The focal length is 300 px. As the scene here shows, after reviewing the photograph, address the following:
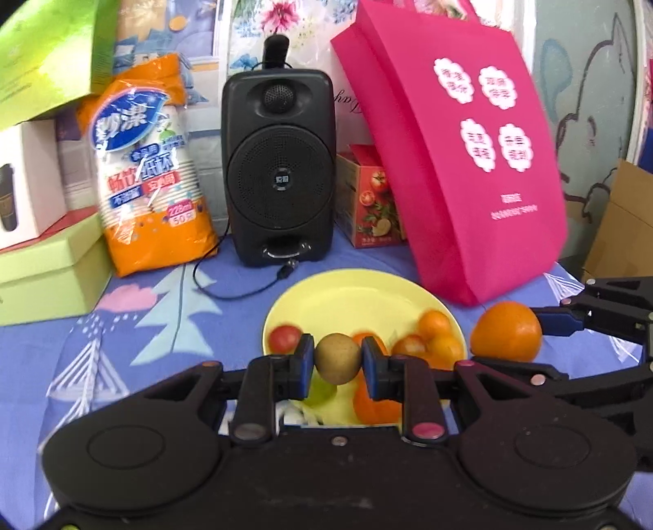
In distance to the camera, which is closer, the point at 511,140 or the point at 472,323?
the point at 472,323

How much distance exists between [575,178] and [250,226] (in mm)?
927

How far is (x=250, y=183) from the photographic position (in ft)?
1.01

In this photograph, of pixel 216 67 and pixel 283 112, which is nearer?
pixel 283 112

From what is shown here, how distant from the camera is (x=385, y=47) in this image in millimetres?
276

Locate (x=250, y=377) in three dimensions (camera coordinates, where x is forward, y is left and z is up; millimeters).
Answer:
(85, 27, -33)

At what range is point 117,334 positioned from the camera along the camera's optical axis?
251mm

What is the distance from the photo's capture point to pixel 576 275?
0.91 m

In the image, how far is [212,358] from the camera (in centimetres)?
24.5

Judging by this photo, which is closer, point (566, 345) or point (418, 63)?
point (566, 345)

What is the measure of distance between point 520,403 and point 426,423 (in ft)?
0.09

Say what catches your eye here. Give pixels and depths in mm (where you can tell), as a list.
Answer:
- cardboard box [625,228]
- pink bag [469,155]: 316 mm
- small brown kiwi [338,358]: 137 mm
- yellow plate [351,300]: 321 mm
- black speaker [280,163]: 305 mm
- red tomato [285,337]: 240 mm

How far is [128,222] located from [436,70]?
0.42 m

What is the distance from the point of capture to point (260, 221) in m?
0.33

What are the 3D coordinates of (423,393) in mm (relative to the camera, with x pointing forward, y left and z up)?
(77, -24, -34)

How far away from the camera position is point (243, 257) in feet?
1.16

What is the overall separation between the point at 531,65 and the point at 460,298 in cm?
53.6

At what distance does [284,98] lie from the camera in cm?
28.0
